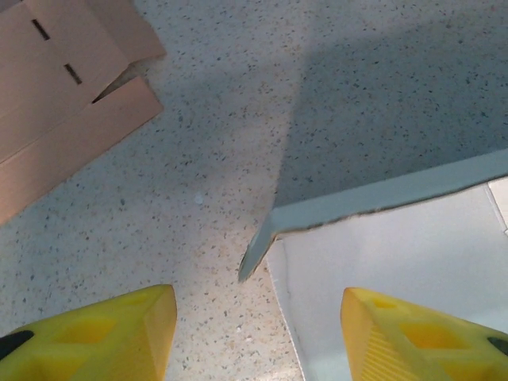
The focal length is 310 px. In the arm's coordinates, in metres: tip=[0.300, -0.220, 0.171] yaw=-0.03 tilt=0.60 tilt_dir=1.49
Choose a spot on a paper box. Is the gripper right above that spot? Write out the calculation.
Paper box: pixel (421, 238)
Where the gripper would land: (252, 257)
Offset right in the picture ≈ 0.138 m
Offset up in the picture ≈ 0.016 m
Picture right, in the arm's axes = (cos(yaw), sin(yaw)) = (cos(-0.03), sin(-0.03)) = (1.000, -0.030)
Picture up, in the arm's axes = (-sin(yaw), cos(yaw)) = (0.030, 1.000)
Move = offset right × picture right + offset up × picture up = 0.138 × (1.000, -0.030) + 0.016 × (0.030, 1.000) = (0.138, 0.012) m
New position = tip + move = (0.300, -0.220) + (0.138, 0.012) = (0.438, -0.208) m
Distance to move = √(0.138² + 0.012²) = 0.139 m
Lined up (within 0.02 m)? 0.139 ≥ 0.02, so no
